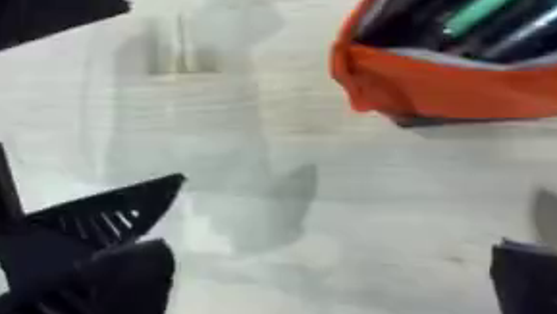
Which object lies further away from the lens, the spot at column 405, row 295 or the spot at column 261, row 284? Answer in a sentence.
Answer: It's the spot at column 261, row 284.
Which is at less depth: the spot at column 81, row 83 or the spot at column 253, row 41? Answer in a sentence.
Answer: The closer one is the spot at column 253, row 41.
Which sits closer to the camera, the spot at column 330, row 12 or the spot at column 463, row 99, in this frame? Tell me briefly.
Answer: The spot at column 463, row 99.
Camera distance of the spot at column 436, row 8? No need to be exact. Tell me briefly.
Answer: Somewhere near 38cm.
